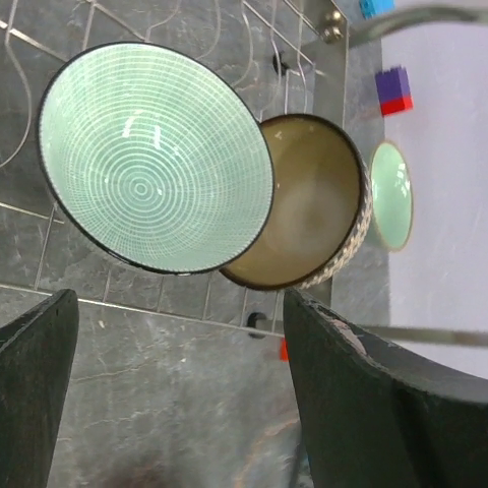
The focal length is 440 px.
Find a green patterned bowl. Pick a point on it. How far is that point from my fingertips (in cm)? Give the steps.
Where the fingertips would meet: at (179, 300), depth ≈ 14.9 cm
Green patterned bowl: at (158, 168), depth ≈ 22.5 cm
Forward = object depth - fingertip depth = 22.5 - 14.9 = 7.6 cm
Right of the fingertips ≈ -1.2 cm
Down from the fingertips ≈ -5.8 cm
Distance = √(forward² + right² + down²) = √(7.6² + (-1.2)² + (-5.8)²) = 9.6 cm
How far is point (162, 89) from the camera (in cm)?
21.9
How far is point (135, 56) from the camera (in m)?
0.207
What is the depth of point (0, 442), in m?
0.085
